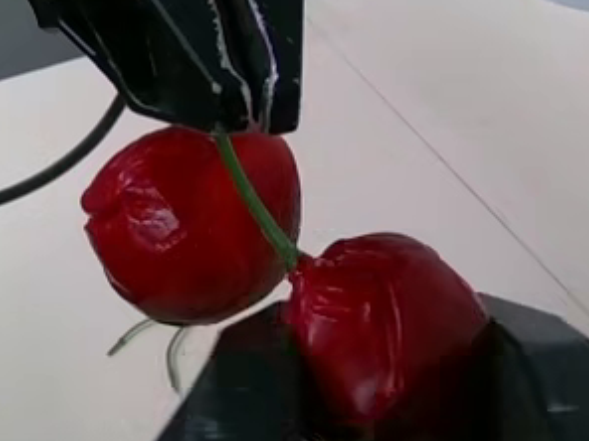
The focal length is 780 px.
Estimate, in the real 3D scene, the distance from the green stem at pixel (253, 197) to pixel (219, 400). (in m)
0.032 m
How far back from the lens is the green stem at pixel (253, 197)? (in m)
0.094 m
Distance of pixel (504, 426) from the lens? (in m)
0.076 m
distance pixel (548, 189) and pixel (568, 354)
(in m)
0.412 m
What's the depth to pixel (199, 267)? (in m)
0.096 m
